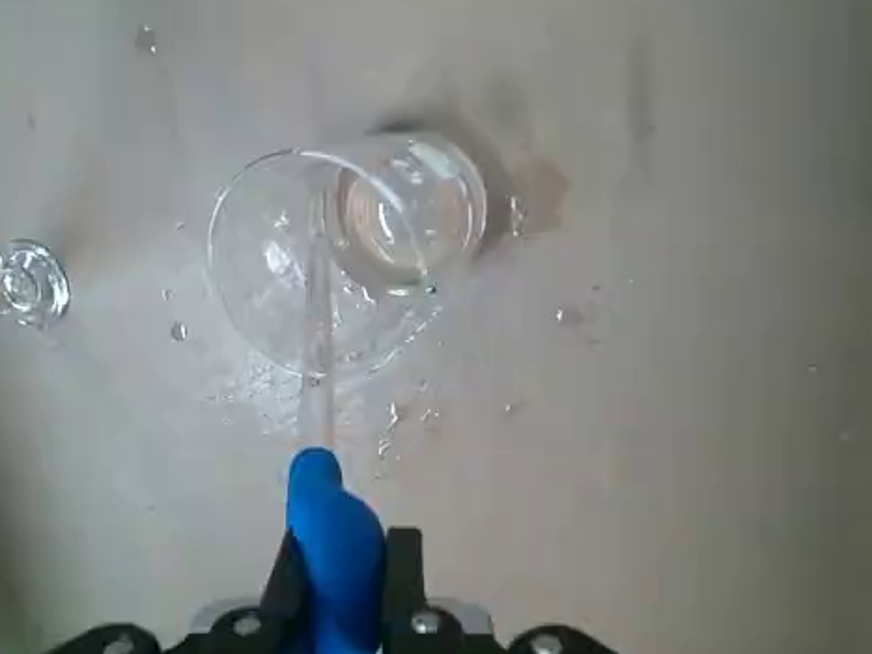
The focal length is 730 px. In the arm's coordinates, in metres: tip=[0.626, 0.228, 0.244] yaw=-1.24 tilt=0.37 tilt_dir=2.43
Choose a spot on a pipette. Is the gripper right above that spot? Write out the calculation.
Pipette: pixel (327, 501)
Where the gripper would land: (531, 279)
Offset right in the picture ≈ 0.000 m
Offset up in the picture ≈ 0.022 m (measured parallel to the ground, though from here the point appears below the landing spot)
Picture right, in the arm's axes = (cos(yaw), sin(yaw)) = (cos(-1.24), sin(-1.24)) = (0.325, -0.946)
Picture up, in the arm's axes = (-sin(yaw), cos(yaw)) = (0.946, 0.325)
Move = offset right × picture right + offset up × picture up = 0.000 × (0.325, -0.946) + 0.022 × (0.946, 0.325) = (0.021, 0.007) m
Target = tip + move = (0.626, 0.228) + (0.021, 0.007) = (0.647, 0.235) m
Distance to move = √(0.021² + 0.007²) = 0.022 m
Lined up (within 0.02 m)? 0.022 ≥ 0.02, so no
